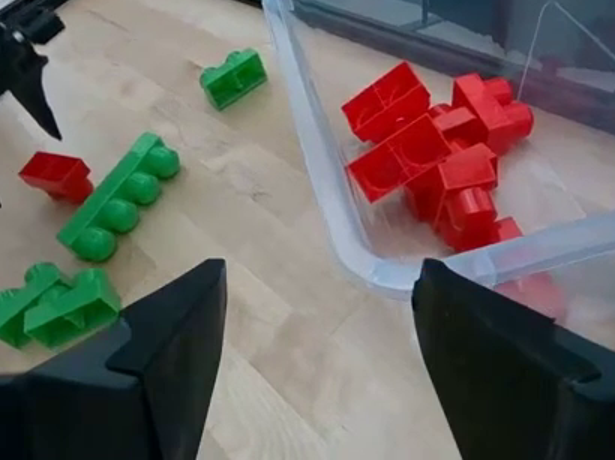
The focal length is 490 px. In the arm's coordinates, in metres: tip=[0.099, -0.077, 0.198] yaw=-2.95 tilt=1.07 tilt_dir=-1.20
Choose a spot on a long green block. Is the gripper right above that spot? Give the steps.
Long green block: pixel (77, 309)
Spot straight below the gripper: (415, 456)
Gap right in the picture ≈ -0.221 m
Gap up in the picture ≈ 0.103 m
Picture right, in the arm's axes = (cos(yaw), sin(yaw)) = (cos(-2.95), sin(-2.95)) = (-0.982, -0.190)
Picture up, in the arm's axes = (-sin(yaw), cos(yaw)) = (0.190, -0.982)
Move = gap right × picture right + gap up × picture up = -0.221 × (-0.982, -0.190) + 0.103 × (0.190, -0.982) = (0.237, -0.059) m
New position = tip + move = (0.099, -0.077) + (0.237, -0.059) = (0.336, -0.136) m
Distance to move = √(0.237² + (-0.059)²) = 0.244 m
Lined up (within 0.02 m)? 0.244 ≥ 0.02, so no
